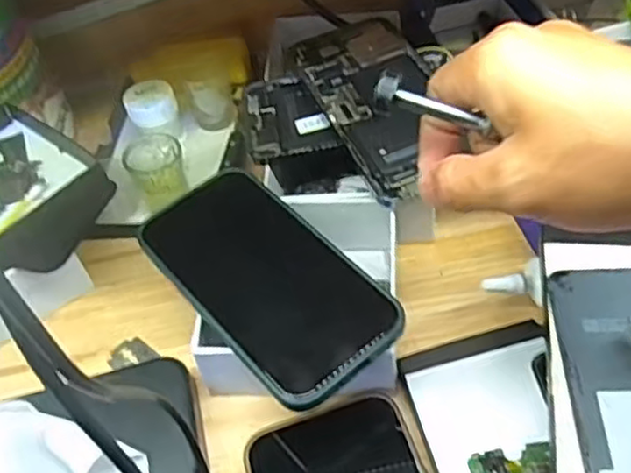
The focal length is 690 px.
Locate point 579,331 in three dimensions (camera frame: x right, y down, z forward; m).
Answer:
(0.134, 0.048, 0.345)

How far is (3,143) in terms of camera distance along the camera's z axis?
1.510 feet

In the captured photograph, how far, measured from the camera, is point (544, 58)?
0.757ft

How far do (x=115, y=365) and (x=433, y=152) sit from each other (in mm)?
226

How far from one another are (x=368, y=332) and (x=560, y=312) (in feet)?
0.342

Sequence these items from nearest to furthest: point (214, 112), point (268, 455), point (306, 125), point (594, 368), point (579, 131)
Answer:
point (579, 131) → point (594, 368) → point (306, 125) → point (214, 112) → point (268, 455)

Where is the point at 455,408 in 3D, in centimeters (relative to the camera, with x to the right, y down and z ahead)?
(7.2, 8.8, 35.3)

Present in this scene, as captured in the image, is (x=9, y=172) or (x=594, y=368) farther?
(x=9, y=172)

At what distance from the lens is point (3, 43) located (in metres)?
0.447

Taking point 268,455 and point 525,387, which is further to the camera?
point 268,455

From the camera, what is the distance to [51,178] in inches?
17.03

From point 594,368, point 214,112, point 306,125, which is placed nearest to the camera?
point 594,368

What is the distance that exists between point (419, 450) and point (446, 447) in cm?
1.4

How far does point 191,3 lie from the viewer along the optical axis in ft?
1.864

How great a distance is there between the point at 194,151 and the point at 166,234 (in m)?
0.141

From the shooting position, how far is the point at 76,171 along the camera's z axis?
437 mm

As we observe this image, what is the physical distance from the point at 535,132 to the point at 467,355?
0.590ft

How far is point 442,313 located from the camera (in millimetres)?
397

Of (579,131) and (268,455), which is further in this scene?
(268,455)

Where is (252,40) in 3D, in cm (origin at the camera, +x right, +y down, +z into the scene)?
(-4.9, -15.4, 55.0)

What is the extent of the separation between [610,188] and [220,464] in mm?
237

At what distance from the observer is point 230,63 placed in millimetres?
521

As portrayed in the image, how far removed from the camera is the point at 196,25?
55.5cm
